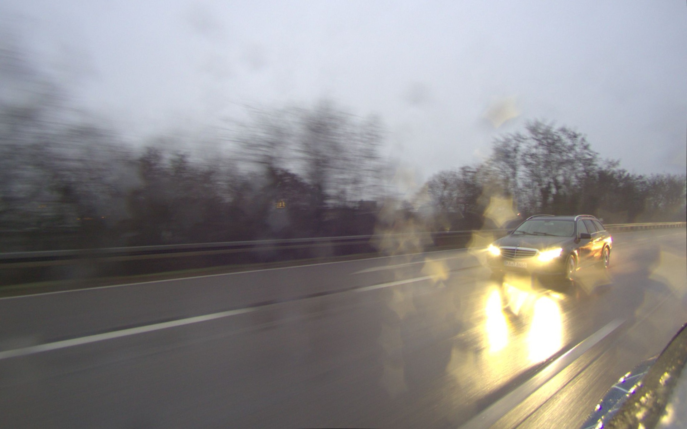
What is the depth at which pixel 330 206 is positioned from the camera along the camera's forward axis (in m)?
17.5

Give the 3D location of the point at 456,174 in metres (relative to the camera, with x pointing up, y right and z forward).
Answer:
(2.87, 9.89, 29.85)

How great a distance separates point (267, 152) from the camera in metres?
13.4

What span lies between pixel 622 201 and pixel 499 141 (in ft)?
73.8

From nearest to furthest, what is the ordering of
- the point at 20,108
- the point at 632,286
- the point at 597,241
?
the point at 632,286, the point at 597,241, the point at 20,108

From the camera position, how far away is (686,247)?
15.9 m

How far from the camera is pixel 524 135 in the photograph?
3054 centimetres

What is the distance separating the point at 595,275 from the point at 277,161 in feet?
34.4

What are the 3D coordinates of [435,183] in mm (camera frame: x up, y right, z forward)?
(4542, 17009, 62335)

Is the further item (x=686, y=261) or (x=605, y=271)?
(x=686, y=261)

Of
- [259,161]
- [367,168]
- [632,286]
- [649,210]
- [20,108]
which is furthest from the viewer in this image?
[649,210]

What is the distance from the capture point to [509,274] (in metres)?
8.46

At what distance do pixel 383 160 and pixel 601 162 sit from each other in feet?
97.2

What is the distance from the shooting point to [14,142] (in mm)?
10821

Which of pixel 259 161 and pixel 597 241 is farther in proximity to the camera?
pixel 259 161

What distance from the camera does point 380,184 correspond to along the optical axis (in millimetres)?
19117

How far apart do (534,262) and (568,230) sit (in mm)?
2388

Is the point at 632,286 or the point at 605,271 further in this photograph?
the point at 605,271

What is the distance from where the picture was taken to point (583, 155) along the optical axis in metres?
32.5

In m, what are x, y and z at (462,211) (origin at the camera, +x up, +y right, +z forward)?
(-0.08, 8.95, 25.77)

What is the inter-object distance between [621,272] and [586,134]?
29.4 m

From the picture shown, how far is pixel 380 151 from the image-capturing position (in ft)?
63.8

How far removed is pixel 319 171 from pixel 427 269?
26.4ft
